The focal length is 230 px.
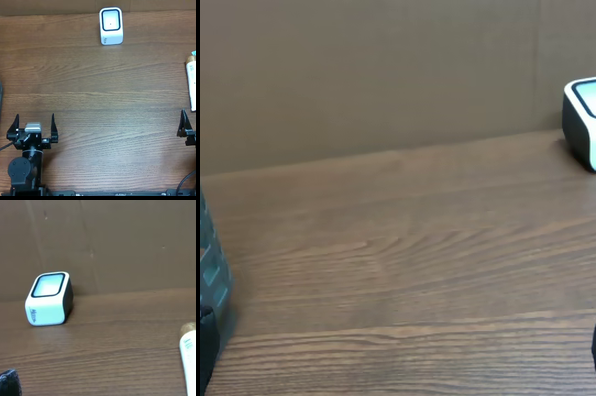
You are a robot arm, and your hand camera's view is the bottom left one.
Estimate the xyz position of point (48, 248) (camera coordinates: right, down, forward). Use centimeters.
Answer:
(-13.5, -13.8, 65.2)

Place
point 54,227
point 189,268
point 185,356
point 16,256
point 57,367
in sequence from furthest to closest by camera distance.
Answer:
1. point 16,256
2. point 54,227
3. point 189,268
4. point 57,367
5. point 185,356

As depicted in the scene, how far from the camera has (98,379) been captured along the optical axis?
35.4 cm

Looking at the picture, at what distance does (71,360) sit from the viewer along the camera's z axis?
410 millimetres

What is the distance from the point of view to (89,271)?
0.651 metres

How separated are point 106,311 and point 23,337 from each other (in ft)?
0.630

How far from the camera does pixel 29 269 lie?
692 mm

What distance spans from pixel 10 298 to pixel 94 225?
0.361 m

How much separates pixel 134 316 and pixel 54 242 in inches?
12.06

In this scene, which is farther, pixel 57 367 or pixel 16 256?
pixel 16 256

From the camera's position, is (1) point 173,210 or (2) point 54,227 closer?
(1) point 173,210

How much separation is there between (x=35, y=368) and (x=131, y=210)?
16.41 inches

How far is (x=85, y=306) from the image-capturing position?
1.988 feet

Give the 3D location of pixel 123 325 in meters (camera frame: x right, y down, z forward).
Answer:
(0.055, 0.060, 0.483)

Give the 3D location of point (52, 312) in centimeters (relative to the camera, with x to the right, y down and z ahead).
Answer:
(-10.2, 3.4, 53.6)

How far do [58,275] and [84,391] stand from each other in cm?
33.1

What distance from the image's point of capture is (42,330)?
0.528m

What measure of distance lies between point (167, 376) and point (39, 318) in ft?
1.092

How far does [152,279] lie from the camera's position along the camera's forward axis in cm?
61.6

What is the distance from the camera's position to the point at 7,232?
2.166 feet

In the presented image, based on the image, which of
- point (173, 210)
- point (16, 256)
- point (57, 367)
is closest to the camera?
point (57, 367)

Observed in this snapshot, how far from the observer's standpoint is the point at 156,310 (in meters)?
0.516

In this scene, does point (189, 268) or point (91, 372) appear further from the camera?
point (189, 268)
